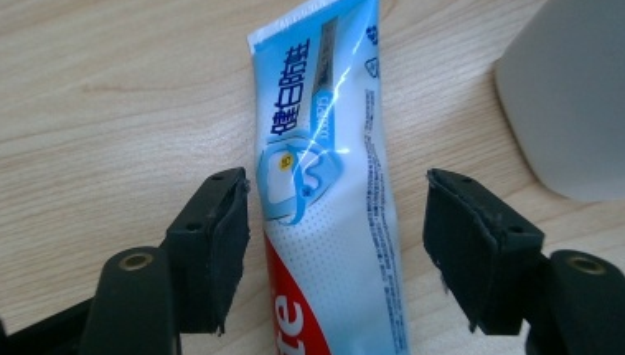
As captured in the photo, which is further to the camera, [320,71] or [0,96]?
[0,96]

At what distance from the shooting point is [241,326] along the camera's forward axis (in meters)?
0.13

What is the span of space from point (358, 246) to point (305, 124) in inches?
1.60

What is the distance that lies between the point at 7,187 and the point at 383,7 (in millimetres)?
173

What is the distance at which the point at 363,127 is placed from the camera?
0.12m

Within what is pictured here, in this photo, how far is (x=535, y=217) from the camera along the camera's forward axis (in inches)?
5.45

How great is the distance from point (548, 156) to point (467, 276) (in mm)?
71

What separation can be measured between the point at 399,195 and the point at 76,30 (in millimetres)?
156

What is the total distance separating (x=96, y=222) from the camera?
13.7 cm

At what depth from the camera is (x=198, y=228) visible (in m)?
0.07

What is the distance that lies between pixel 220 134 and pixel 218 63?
3.2 centimetres

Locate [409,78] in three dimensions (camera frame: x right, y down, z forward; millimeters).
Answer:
(40, -41, 149)

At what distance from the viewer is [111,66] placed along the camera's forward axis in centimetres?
15.0

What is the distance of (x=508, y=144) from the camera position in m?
0.14

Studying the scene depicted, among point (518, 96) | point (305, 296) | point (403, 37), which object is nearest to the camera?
point (305, 296)

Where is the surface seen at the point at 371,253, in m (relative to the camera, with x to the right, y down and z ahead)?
(0.018, 0.023, 0.109)

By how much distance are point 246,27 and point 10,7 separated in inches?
4.23

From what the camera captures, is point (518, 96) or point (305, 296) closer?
point (305, 296)

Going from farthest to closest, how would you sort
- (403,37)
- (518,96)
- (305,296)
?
(403,37), (518,96), (305,296)

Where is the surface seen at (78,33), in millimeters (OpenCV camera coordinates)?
(-103, -63, 153)

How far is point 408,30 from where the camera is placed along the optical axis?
0.15 m

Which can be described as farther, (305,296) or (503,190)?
(503,190)

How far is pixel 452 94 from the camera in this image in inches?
5.82
